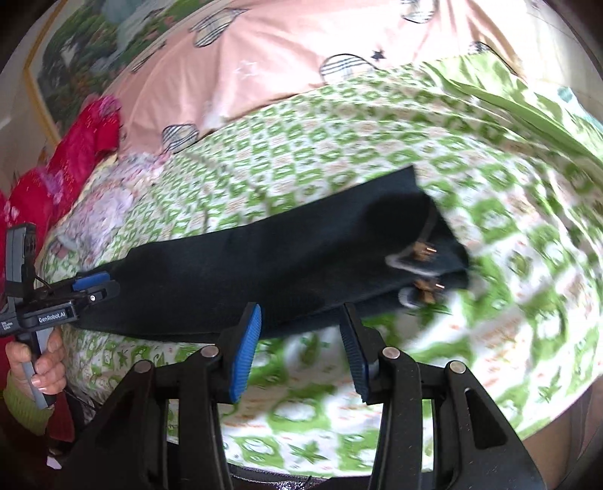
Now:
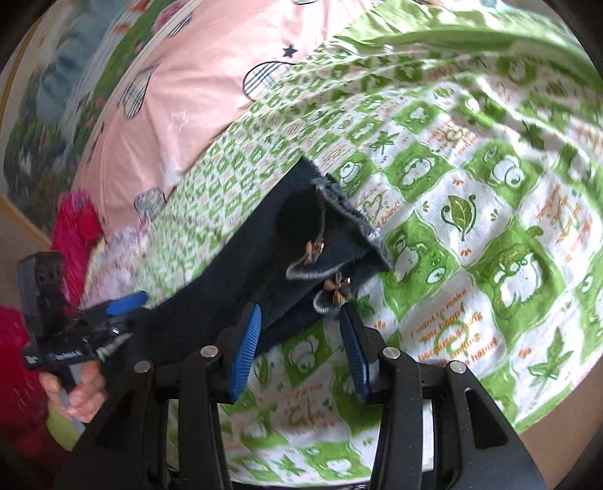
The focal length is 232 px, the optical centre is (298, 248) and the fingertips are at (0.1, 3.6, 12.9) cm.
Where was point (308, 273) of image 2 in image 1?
[413, 268]
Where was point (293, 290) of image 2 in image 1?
[390, 278]
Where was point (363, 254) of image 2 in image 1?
[460, 269]
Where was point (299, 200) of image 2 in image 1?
[404, 202]
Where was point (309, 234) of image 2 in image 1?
[407, 235]
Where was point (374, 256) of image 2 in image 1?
[462, 274]
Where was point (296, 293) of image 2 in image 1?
[393, 281]
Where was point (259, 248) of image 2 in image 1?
[340, 227]
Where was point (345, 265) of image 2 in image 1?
[445, 273]
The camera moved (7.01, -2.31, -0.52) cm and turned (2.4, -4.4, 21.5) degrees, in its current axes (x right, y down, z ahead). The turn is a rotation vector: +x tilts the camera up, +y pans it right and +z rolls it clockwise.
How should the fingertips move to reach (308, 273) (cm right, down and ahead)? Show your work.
Same point in image 1: (413, 268)
Lens distortion: too large to triangulate
Depth ≈ 12.0 cm
Right of the camera = (x − centre x) × depth / focal length = (308 − 298) × 12.0 / 232 = 0.5 cm
Down from the camera = (y − centre y) × depth / focal length = (273 − 248) × 12.0 / 232 = 1.3 cm
Offset = (right, down, depth) − fingertips = (0.5, 1.3, 12.0) − (0.1, 3.6, 12.9) = (0.4, -2.3, -0.9) cm
Between the fingers? no
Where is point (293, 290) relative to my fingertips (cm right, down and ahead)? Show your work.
Same point in image 1: (390, 278)
Lens distortion: small
Corrected for the turn = (390, 278) rotated by (-2.4, 4.4, -21.5) degrees = (418, 248)
Disparity in x = 418 − 293 = 125 px
Pixels from centre = 418 − 298 = 120 px
Depth = (focal length × move right − pixels from centre × move ahead) / disparity = (232 × 7.01 − 120 × (-0.52)) / 125 = (1626.32 − (-62.4)) / 125 = 1688.72 / 125 = 13.5 cm
Right of the camera = (x − centre x) × depth / focal length = (293 − 298) × 13.5 / 232 = -0.3 cm
Down from the camera = (y − centre y) × depth / focal length = (290 − 248) × 13.5 / 232 = 2.4 cm
Offset = (right, down, depth) − fingertips = (-0.3, 2.4, 13.5) − (0.1, 3.6, 12.9) = (-0.4, -1.2, 0.6) cm
Between the fingers? maybe
